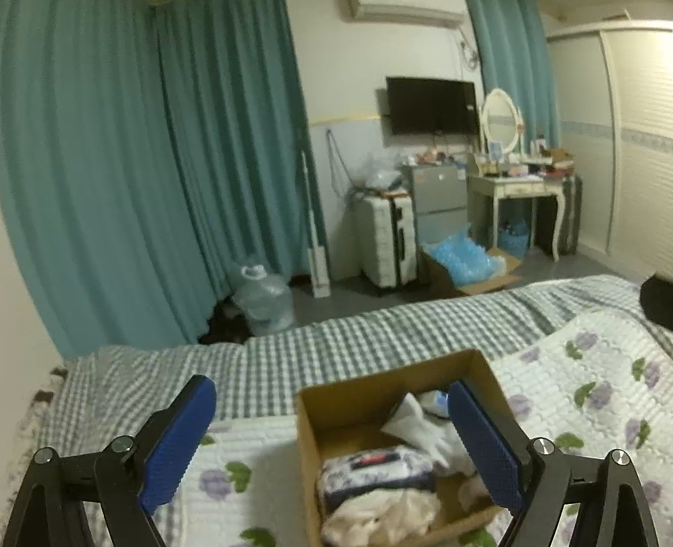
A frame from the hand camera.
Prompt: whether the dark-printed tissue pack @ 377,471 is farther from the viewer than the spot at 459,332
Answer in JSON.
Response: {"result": false}

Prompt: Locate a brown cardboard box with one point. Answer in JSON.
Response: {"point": [371, 384]}

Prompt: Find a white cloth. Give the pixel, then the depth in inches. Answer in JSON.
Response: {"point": [416, 423], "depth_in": 12.4}

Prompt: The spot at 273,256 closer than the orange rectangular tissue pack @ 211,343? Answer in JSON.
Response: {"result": null}

